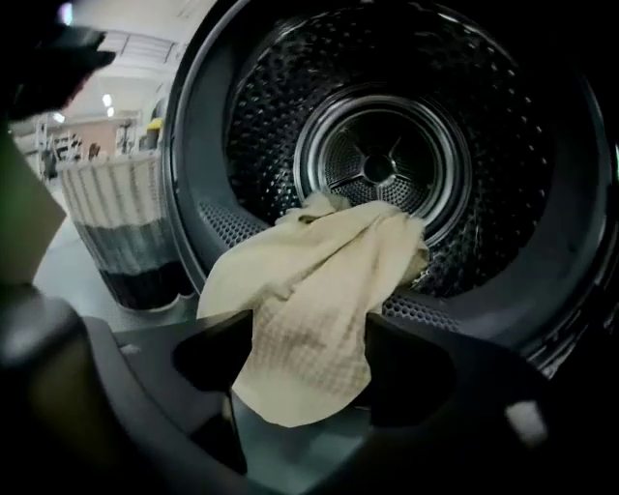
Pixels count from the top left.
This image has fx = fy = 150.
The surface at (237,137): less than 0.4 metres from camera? Yes.
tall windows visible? No.
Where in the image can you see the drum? (378,163)
